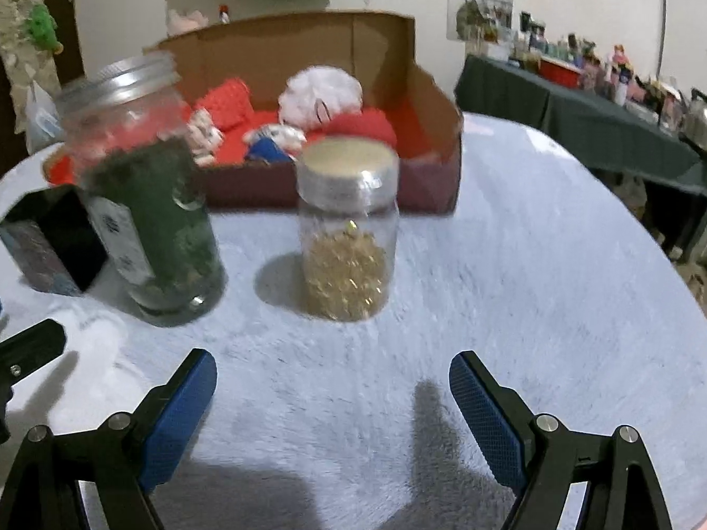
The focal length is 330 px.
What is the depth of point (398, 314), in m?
0.156
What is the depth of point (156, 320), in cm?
15.1
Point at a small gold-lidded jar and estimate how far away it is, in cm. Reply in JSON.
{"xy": [346, 177], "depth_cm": 10.9}
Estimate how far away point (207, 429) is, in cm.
11.4
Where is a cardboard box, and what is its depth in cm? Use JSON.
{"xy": [261, 51], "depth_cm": 35.7}
